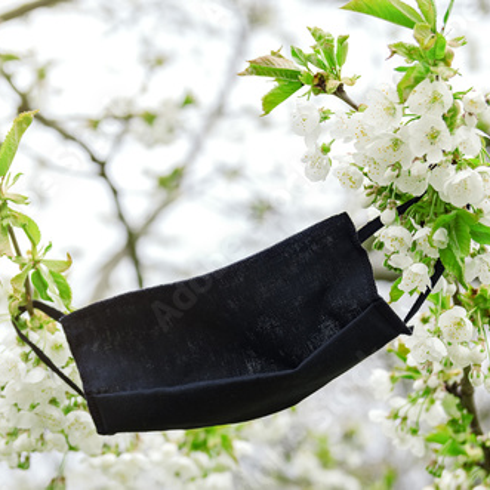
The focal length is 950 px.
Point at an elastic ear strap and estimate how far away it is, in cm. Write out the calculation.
Position in the image: (40, 353)
Endpoints: (34, 301), (83, 397)
Size in pixels = √((83 − 34)² + (397 − 301)²) = 108 px
Real size ≈ 6.3 cm
Depth = focal length × real size / size in pixels = 950 × 6.3 / 108 = 55.4 cm
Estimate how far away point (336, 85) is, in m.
0.50
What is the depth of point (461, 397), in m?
0.63
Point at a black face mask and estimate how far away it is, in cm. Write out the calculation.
Position in the image: (233, 333)
Endpoints: (70, 384), (440, 268)
Size in pixels = √((440 − 70)² + (384 − 268)²) = 388 px
Real size ≈ 21.6 cm
Depth = focal length × real size / size in pixels = 950 × 21.6 / 388 = 52.9 cm
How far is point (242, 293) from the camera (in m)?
0.53
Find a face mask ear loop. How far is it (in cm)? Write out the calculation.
Position in the image: (438, 264)
Endpoints: (379, 218), (424, 301)
Size in pixels = √((424 − 379)² + (301 − 218)²) = 94 px
Real size ≈ 5.1 cm
Depth = focal length × real size / size in pixels = 950 × 5.1 / 94 = 51.5 cm
